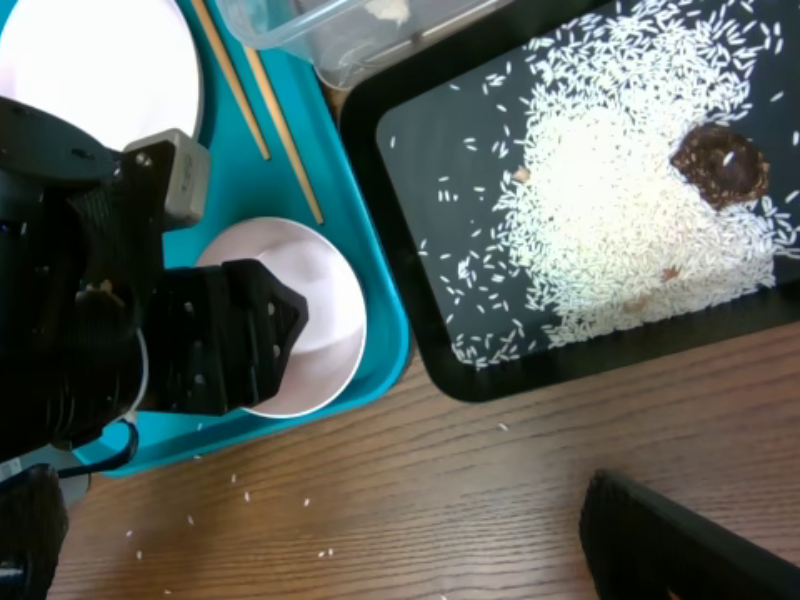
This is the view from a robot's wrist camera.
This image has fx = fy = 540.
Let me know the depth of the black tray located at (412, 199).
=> Roughly 33 centimetres.
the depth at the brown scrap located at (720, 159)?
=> Roughly 27 centimetres.
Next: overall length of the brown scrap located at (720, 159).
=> Roughly 5 centimetres.
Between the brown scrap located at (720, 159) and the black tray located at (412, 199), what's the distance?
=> Roughly 16 centimetres.
